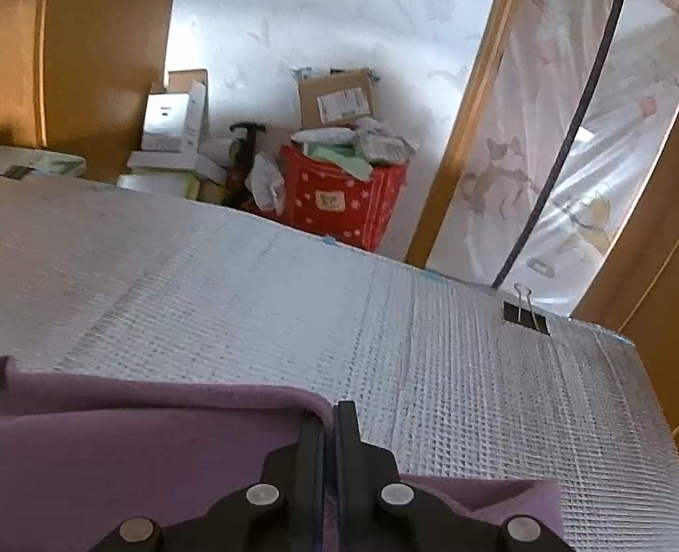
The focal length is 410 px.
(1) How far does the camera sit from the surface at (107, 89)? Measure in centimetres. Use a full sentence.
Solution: In this image, the depth of the surface at (107, 89) is roughly 91.5 cm.
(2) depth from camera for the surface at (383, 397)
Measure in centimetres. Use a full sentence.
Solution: Relative to the camera, the surface at (383, 397) sits at a depth of 24.6 cm.
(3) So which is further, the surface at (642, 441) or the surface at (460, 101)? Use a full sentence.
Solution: Comparing the surface at (460, 101) and the surface at (642, 441), the more distant object is the surface at (460, 101).
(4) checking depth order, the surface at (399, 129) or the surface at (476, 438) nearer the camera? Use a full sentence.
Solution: For the surface at (399, 129) versus the surface at (476, 438), closer to the camera is the surface at (476, 438).
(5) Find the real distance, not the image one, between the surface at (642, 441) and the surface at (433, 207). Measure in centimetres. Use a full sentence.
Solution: The 3D distance between the surface at (642, 441) and the surface at (433, 207) comes to 107.0 cm.
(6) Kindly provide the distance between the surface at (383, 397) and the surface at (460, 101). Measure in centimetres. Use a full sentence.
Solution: Measured in 3D, the distance from the surface at (383, 397) to the surface at (460, 101) is 104.7 cm.
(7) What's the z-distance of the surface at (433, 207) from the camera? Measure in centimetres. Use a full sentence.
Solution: The surface at (433, 207) lies at roughly 126.5 cm from the camera.
